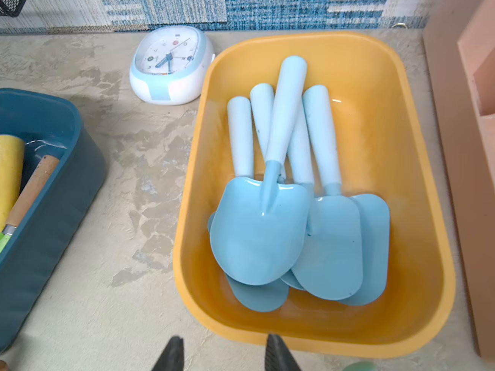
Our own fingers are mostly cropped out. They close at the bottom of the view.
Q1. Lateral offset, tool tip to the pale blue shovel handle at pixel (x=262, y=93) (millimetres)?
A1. right: 37 mm

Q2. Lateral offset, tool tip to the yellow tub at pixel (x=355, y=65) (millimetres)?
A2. right: 122 mm

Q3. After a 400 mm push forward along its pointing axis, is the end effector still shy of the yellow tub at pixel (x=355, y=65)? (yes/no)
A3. no

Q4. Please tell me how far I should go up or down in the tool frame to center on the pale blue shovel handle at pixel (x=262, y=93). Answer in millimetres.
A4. up: 71 mm

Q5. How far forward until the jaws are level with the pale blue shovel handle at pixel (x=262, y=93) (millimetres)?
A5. 223 mm

